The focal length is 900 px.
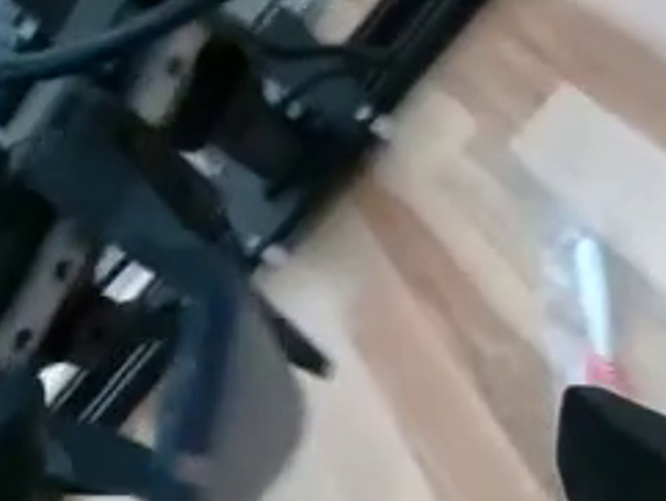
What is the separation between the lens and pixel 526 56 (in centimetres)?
51.2

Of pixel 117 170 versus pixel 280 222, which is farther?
pixel 280 222

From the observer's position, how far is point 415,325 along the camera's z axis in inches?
18.64

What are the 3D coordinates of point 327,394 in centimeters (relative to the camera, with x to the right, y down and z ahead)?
(-0.5, 7.9, 49.9)

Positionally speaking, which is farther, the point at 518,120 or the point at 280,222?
the point at 280,222

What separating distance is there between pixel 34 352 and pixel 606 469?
6.43 inches

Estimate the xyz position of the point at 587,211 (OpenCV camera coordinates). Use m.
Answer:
(0.113, -0.017, 0.427)

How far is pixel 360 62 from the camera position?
591mm

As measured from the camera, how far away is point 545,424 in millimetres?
389

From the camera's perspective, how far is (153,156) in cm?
21.2

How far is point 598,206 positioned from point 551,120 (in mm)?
68

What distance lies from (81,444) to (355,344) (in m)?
0.320

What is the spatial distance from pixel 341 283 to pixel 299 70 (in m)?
0.159

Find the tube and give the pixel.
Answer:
[219, 416]

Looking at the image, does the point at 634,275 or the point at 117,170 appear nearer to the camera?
the point at 117,170

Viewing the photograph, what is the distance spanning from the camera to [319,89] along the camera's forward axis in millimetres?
590

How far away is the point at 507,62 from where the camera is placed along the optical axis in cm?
52.2

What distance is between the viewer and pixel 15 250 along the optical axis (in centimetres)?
21.3
